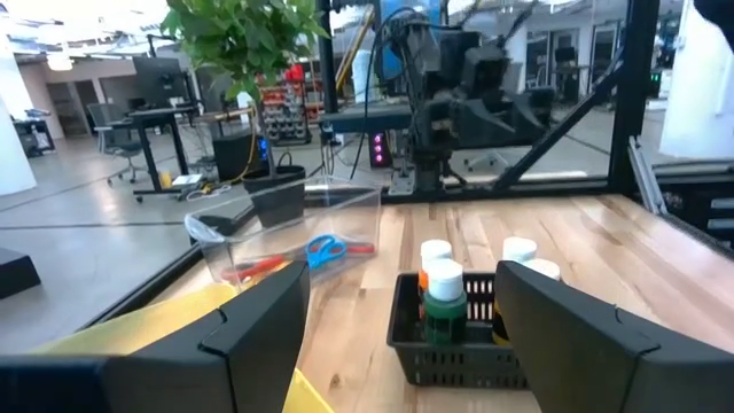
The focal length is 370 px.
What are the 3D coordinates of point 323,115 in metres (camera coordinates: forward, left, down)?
(1.285, 0.161, -0.328)

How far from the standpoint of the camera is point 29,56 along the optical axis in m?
4.756

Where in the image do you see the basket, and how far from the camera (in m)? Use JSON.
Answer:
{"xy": [459, 365], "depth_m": 0.285}

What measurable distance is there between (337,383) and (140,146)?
5551 millimetres

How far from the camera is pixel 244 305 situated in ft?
0.247

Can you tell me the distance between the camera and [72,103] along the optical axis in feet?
16.435

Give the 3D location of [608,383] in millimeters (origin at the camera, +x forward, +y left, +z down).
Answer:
(63, -41, 30)

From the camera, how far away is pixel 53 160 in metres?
5.435

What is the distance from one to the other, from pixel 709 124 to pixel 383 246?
4.723 meters

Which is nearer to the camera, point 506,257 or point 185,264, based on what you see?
point 506,257

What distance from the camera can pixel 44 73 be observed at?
484.2 centimetres

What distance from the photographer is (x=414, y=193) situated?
2.486 feet

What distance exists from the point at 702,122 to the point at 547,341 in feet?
16.613

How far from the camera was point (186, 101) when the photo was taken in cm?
439.5

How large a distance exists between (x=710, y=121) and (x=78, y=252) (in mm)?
6061

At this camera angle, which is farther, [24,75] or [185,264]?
[24,75]

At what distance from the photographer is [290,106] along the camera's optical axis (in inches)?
206.07

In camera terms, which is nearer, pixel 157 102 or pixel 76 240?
pixel 76 240
